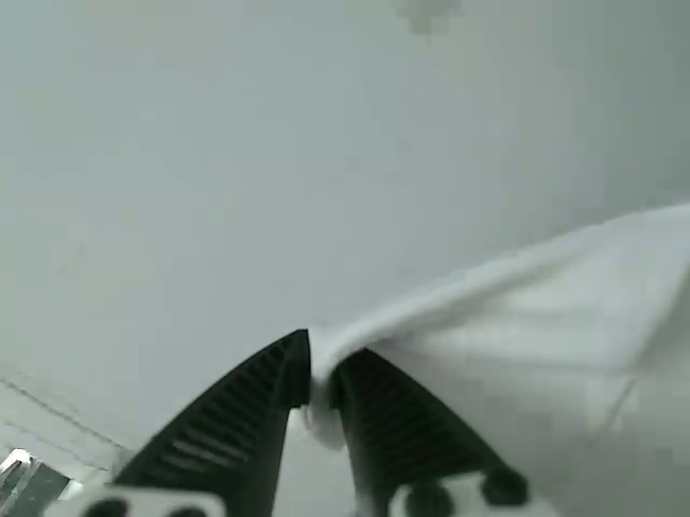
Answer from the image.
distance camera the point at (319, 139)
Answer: 18.0 inches.
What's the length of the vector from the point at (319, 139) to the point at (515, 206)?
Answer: 8.6 inches.
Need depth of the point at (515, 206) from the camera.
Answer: 20.2 inches.
